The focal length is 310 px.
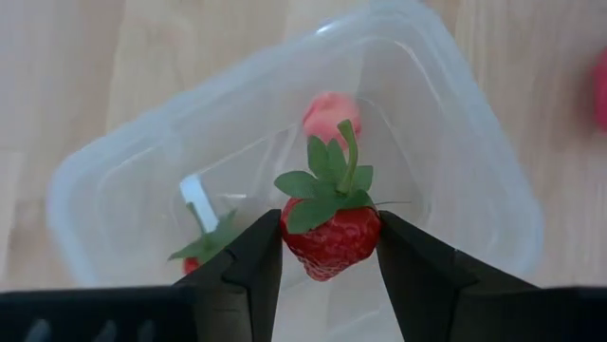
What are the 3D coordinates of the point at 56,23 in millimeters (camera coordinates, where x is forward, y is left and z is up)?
(176, 145, 87)

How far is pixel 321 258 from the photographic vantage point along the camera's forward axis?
0.309 ft

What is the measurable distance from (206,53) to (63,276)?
152 mm

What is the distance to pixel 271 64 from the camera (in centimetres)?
17.1

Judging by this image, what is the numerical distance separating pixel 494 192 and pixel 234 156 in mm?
143

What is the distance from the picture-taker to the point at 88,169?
0.573ft

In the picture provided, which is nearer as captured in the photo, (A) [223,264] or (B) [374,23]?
(A) [223,264]

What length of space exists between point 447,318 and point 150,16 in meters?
0.202

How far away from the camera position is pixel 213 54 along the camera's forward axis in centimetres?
17.2

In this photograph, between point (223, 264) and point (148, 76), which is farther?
point (148, 76)

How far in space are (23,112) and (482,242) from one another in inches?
10.62

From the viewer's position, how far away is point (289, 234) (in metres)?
0.095

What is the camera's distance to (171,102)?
0.173 metres

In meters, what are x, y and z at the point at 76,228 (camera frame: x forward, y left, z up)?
(0.174, 0.132, -0.031)

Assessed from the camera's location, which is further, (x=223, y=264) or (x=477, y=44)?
(x=477, y=44)

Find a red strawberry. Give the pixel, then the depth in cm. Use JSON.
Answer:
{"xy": [331, 237], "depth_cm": 9.3}

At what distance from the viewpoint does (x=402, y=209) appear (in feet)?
0.548

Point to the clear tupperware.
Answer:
(474, 171)

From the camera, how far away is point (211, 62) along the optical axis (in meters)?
0.172
